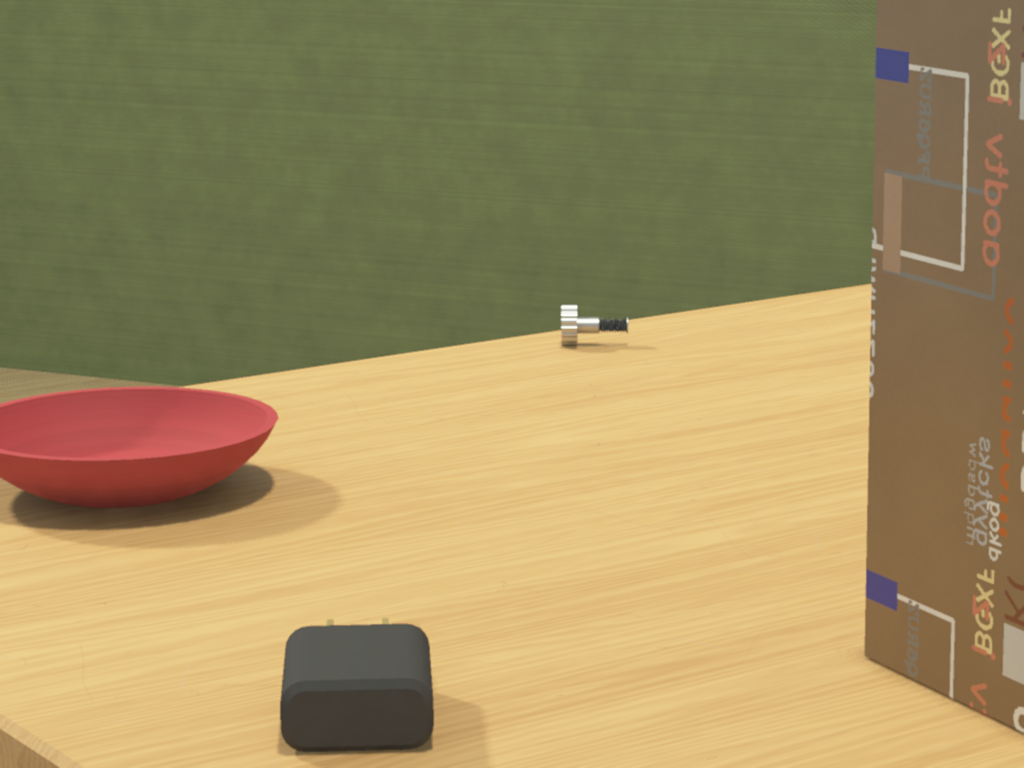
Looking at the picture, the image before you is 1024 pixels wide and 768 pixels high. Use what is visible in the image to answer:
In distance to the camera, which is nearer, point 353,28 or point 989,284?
point 989,284

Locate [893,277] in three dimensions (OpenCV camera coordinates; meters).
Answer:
(0.084, -0.024, 0.616)

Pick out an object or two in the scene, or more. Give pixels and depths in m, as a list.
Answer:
- charger (357, 688): 0.582 m

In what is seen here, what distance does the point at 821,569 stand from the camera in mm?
714

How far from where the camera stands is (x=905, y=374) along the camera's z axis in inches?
24.26

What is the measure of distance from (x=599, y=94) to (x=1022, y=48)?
3980mm

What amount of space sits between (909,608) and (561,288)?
400.8cm

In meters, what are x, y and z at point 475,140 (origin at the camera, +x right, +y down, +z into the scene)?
(-0.061, -0.405, 4.642)

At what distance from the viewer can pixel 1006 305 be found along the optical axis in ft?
1.91

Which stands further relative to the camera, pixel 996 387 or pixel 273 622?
pixel 273 622

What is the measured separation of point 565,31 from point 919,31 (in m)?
3.96

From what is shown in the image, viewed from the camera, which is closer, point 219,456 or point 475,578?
point 475,578

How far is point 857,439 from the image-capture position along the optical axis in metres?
0.85

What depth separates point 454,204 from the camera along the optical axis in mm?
4683

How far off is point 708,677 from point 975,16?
16.1cm

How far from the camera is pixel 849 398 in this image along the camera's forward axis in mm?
904

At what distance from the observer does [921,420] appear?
2.010ft

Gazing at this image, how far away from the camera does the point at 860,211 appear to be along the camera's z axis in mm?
4371
